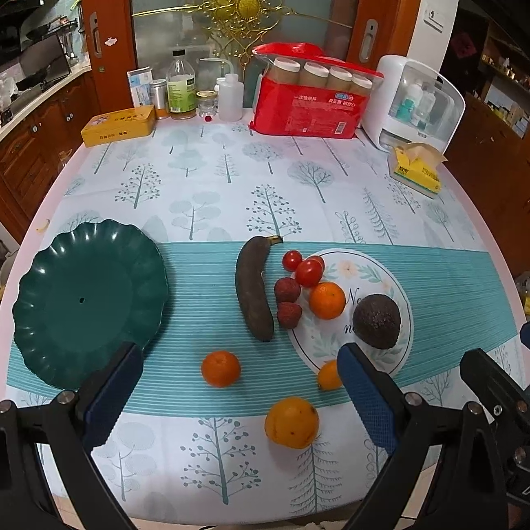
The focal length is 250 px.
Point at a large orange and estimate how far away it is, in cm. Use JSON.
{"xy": [327, 301], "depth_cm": 27.5}
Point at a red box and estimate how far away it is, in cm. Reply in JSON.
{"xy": [287, 109], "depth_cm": 44.7}
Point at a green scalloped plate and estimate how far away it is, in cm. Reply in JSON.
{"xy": [94, 291], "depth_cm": 29.1}
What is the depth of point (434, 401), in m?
0.24
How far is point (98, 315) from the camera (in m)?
0.28
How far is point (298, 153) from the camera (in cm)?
48.3
